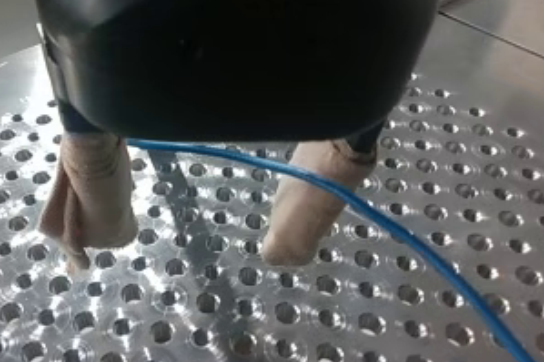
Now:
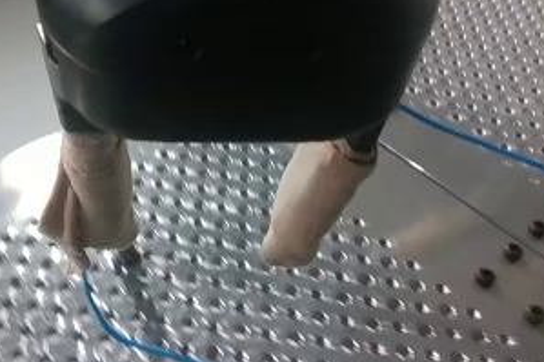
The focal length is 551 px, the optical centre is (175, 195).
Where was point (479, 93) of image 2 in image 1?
out of view
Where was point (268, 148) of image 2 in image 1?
hidden
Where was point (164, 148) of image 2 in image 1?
hidden
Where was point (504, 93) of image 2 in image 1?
out of view
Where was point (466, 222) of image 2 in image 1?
out of view
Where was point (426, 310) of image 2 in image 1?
[537, 173]
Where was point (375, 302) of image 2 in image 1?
[467, 167]
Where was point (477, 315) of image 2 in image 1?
out of view
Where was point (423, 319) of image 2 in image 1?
[533, 182]
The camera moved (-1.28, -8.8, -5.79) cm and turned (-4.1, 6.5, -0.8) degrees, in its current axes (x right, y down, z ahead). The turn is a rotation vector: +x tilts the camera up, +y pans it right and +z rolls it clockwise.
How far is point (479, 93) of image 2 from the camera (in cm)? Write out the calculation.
Match in image 1: out of view, so can't triangulate
Estimated depth ≈ 43.4 cm
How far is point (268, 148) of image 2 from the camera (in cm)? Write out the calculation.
Match in image 1: hidden, so can't triangulate
Estimated depth ≈ 38.8 cm
